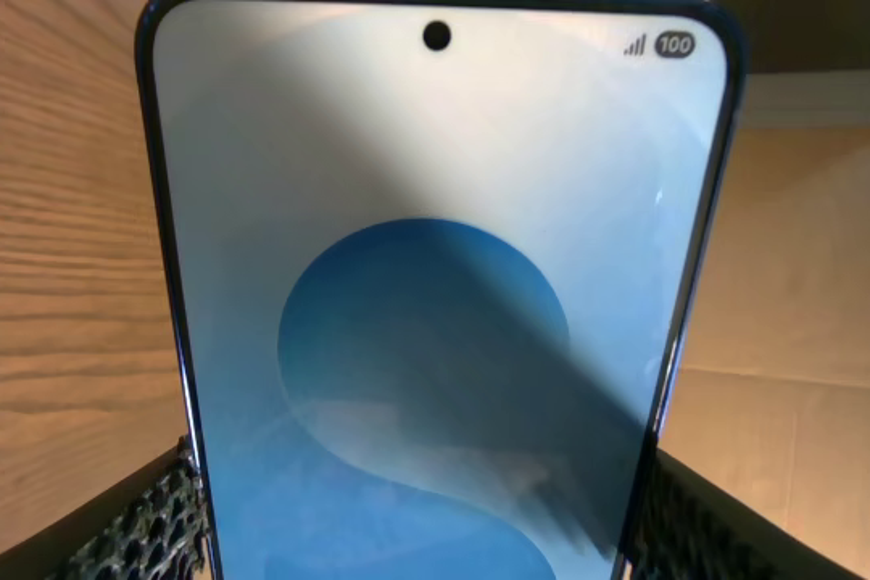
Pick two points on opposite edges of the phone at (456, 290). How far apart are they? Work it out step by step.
Actual span ≈ 7.6 cm
Edge pixels: (169, 290), (691, 290)
Span in the image = 691 - 169 = 522 px
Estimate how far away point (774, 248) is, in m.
0.83
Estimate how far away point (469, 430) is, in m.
0.08
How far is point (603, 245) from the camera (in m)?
0.07
